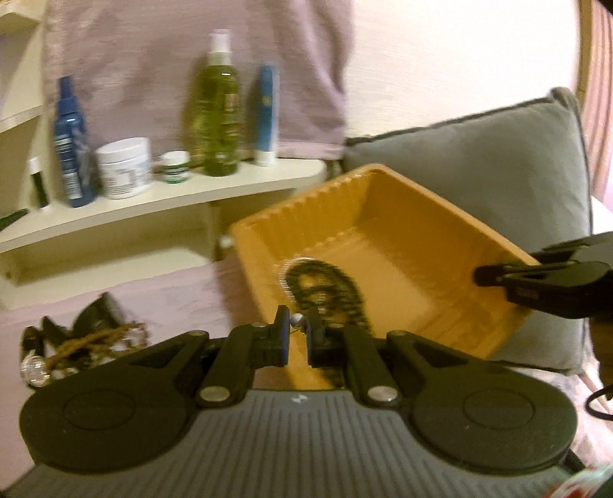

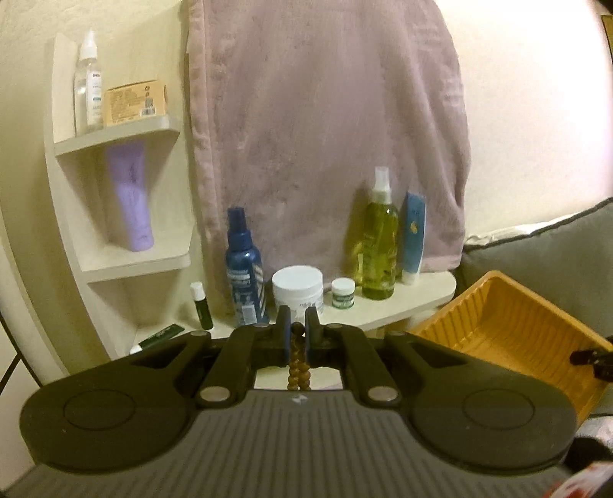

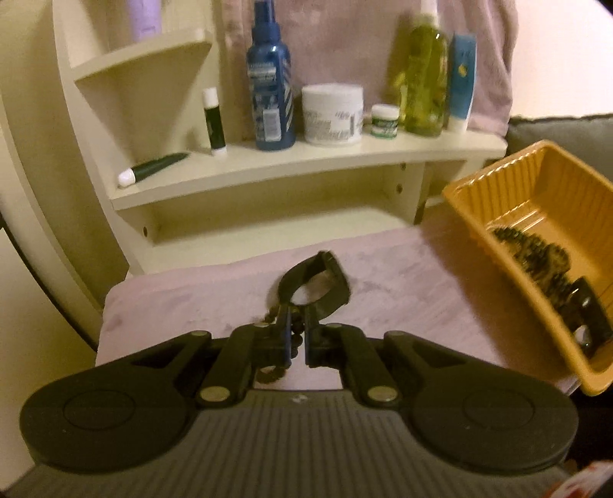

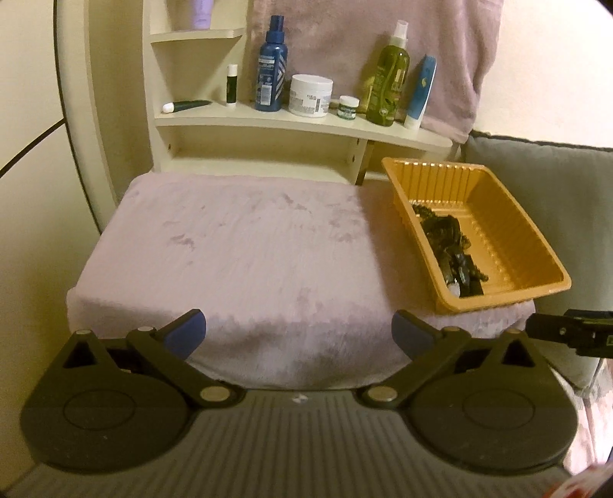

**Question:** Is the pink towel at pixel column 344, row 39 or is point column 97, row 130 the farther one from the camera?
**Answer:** point column 97, row 130

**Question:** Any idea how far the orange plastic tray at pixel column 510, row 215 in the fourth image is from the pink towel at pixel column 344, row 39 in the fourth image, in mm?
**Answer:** 357

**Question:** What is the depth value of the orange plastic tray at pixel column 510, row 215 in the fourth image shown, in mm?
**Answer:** 329

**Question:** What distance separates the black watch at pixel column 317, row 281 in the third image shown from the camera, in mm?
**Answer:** 257

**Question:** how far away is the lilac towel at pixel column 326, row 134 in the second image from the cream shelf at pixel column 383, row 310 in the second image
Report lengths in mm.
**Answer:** 235

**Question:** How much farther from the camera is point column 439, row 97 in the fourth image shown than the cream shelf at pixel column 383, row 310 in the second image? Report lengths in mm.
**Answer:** 55

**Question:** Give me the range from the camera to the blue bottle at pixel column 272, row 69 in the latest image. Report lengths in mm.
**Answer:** 344

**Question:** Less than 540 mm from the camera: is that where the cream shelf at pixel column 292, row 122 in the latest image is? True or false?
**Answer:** true

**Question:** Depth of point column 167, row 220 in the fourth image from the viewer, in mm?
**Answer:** 336

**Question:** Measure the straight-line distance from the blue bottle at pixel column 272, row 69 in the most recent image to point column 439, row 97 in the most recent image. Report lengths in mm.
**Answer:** 292

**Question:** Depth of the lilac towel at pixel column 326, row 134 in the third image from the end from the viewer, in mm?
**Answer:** 324

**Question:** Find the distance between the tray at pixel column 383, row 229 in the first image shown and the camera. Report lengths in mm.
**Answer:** 355

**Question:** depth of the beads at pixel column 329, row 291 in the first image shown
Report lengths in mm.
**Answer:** 288

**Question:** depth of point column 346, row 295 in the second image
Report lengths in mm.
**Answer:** 361

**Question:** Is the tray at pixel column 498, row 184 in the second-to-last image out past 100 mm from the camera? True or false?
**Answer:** true

